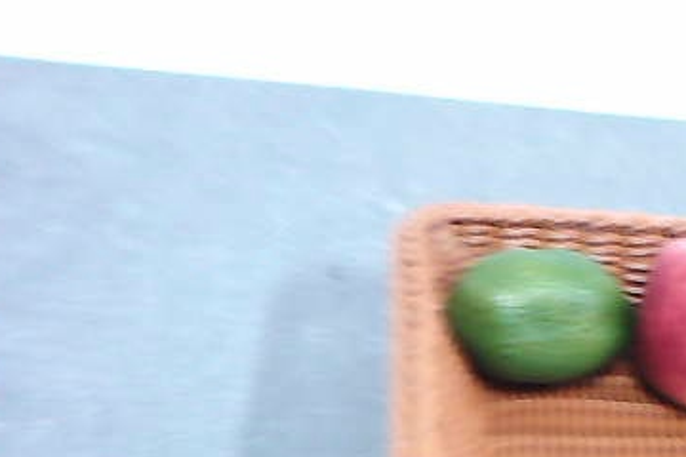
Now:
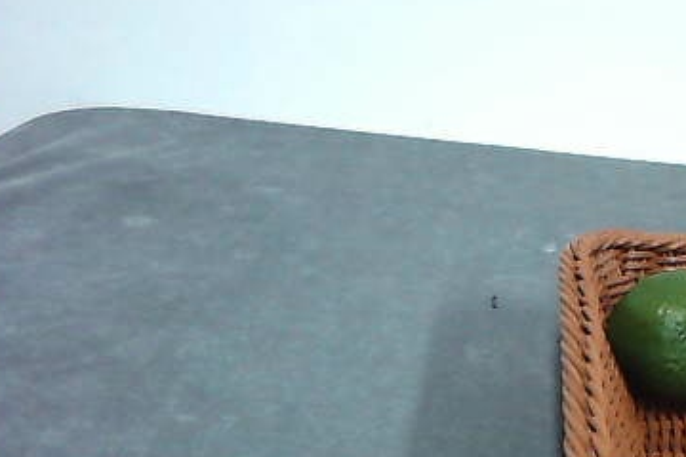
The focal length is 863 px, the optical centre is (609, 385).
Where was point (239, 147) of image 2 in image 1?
[47, 94]
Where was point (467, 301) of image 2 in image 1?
[306, 273]
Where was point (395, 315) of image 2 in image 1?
[226, 292]
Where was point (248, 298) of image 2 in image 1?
[60, 279]
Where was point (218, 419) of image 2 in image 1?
[29, 425]
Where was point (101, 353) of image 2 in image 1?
out of view
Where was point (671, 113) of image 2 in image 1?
[523, 51]
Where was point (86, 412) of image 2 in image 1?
out of view
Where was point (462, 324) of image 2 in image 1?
[299, 300]
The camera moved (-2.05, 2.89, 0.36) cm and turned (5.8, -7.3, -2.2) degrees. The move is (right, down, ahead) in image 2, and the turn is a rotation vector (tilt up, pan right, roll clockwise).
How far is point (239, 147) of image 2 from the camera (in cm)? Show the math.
Same point in image 1: (47, 94)
Lens distortion: small
Without the rotation = (47, 94) rotated by (-5.8, 7.3, 2.2) degrees = (214, 187)
Shift in y = 187 - 147 = 40 px
Pixels from centre = 187 - 385 = -198 px
Depth = (focal length * move down - pixels from centre * move ahead) / shift = (863 * 2.89 - (-198) * 0.36) / 40 = (2494.07 - (-71.28)) / 40 = 2565.35 / 40 = 64.1 cm
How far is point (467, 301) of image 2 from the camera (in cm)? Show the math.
Same point in image 1: (306, 273)
Lens distortion: small
Without the rotation = (306, 273) rotated by (-5.8, 7.3, 2.2) degrees = (429, 354)
Shift in y = 354 - 301 = 53 px
Pixels from centre = 354 - 385 = -31 px
Depth = (focal length * move down - pixels from centre * move ahead) / shift = (863 * 2.89 - (-31) * 0.36) / 53 = (2494.07 - (-11.16)) / 53 = 2505.23 / 53 = 47.3 cm
